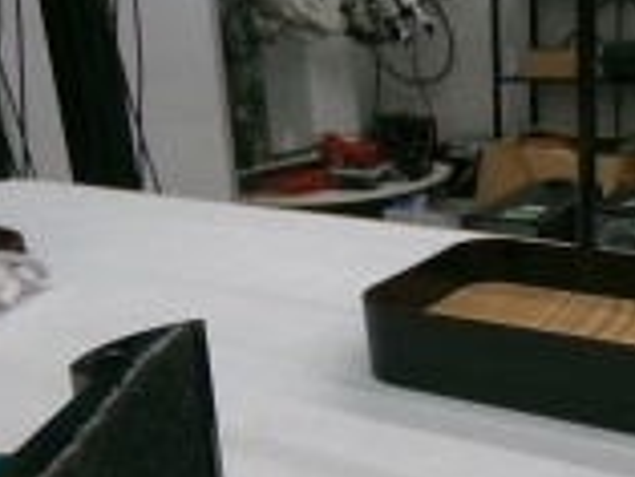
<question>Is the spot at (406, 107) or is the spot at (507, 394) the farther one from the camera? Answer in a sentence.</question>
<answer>It's the spot at (406, 107).</answer>
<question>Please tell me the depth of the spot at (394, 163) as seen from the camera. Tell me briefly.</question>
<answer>10.8 feet, roughly.</answer>
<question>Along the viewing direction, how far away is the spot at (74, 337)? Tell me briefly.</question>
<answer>Depth: 1.3 feet.</answer>
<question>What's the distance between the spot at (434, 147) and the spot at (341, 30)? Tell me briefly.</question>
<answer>Somewhere around 2.4 feet.</answer>
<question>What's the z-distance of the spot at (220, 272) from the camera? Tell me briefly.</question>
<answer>Around 1.5 feet.</answer>
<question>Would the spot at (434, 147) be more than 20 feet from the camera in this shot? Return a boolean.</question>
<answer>False</answer>
